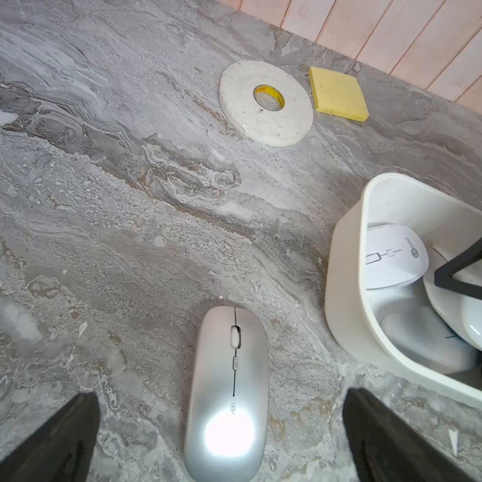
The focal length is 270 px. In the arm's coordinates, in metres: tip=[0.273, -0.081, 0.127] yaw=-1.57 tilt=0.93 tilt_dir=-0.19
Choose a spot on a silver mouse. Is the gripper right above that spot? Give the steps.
Silver mouse: pixel (229, 387)
Spot straight below the gripper: (181, 390)
Gap right in the picture ≈ 0.029 m
Gap up in the picture ≈ 0.002 m
Picture right, in the arm's axes = (cos(yaw), sin(yaw)) = (cos(-1.57), sin(-1.57)) = (0.001, -1.000)
Picture up, in the arm's axes = (-sin(yaw), cos(yaw)) = (1.000, 0.001)
Move = gap right × picture right + gap up × picture up = 0.029 × (0.001, -1.000) + 0.002 × (1.000, 0.001) = (0.002, -0.029) m
Goal = tip + move = (0.273, -0.081) + (0.002, -0.029) = (0.275, -0.110) m
Length of the move = √(0.002² + (-0.029)²) = 0.029 m
Lined up (within 0.02 m)? 0.029 ≥ 0.02, so no
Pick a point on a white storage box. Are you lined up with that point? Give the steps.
White storage box: pixel (398, 199)
Spot straight below the gripper: (181, 390)
Gap right in the picture ≈ 0.191 m
Gap up in the picture ≈ 0.153 m
Picture right, in the arm's axes = (cos(yaw), sin(yaw)) = (cos(-1.57), sin(-1.57)) = (0.001, -1.000)
Picture up, in the arm's axes = (-sin(yaw), cos(yaw)) = (1.000, 0.001)
Move = gap right × picture right + gap up × picture up = 0.191 × (0.001, -1.000) + 0.153 × (1.000, 0.001) = (0.153, -0.191) m
Goal = tip + move = (0.273, -0.081) + (0.153, -0.191) = (0.426, -0.272) m
Length of the move = √(0.153² + (-0.191)²) = 0.245 m
Lined up (within 0.02 m)? 0.245 ≥ 0.02, so no
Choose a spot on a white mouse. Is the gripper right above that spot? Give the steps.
White mouse: pixel (395, 252)
Spot straight below the gripper: (181, 390)
Gap right in the picture ≈ 0.193 m
Gap up in the picture ≈ 0.110 m
Picture right, in the arm's axes = (cos(yaw), sin(yaw)) = (cos(-1.57), sin(-1.57)) = (0.001, -1.000)
Picture up, in the arm's axes = (-sin(yaw), cos(yaw)) = (1.000, 0.001)
Move = gap right × picture right + gap up × picture up = 0.193 × (0.001, -1.000) + 0.110 × (1.000, 0.001) = (0.110, -0.193) m
Goal = tip + move = (0.273, -0.081) + (0.110, -0.193) = (0.383, -0.274) m
Length of the move = √(0.110² + (-0.193)²) = 0.222 m
Lined up (within 0.02 m)? 0.222 ≥ 0.02, so no
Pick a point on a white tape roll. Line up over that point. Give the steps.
White tape roll: pixel (280, 127)
Spot straight below the gripper: (181, 390)
Gap right in the picture ≈ 0.098 m
Gap up in the picture ≈ 0.257 m
Picture right, in the arm's axes = (cos(yaw), sin(yaw)) = (cos(-1.57), sin(-1.57)) = (0.001, -1.000)
Picture up, in the arm's axes = (-sin(yaw), cos(yaw)) = (1.000, 0.001)
Move = gap right × picture right + gap up × picture up = 0.098 × (0.001, -1.000) + 0.257 × (1.000, 0.001) = (0.257, -0.098) m
Goal = tip + move = (0.273, -0.081) + (0.257, -0.098) = (0.530, -0.179) m
Length of the move = √(0.257² + (-0.098)²) = 0.275 m
Lined up before moving (within 0.02 m)? 0.275 ≥ 0.02, so no
